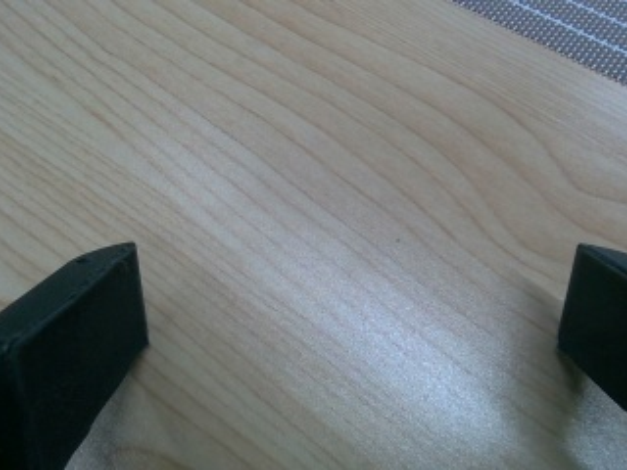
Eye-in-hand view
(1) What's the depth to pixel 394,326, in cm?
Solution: roughly 10 cm
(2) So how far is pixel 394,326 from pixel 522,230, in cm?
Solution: roughly 4 cm
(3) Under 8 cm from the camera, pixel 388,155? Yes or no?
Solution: no
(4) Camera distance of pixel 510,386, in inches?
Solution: roughly 4 in
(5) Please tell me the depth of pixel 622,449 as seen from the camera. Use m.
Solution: roughly 0.09 m
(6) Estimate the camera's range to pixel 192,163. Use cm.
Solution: roughly 12 cm
